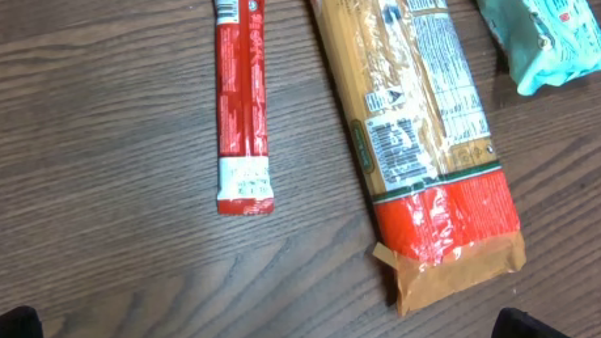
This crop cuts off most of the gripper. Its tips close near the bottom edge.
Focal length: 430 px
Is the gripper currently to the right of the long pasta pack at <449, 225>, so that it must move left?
No
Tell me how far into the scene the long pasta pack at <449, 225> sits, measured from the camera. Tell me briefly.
24.5cm.
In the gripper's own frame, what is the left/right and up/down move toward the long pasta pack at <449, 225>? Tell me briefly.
The gripper should go 11.0cm right and 5.9cm down.
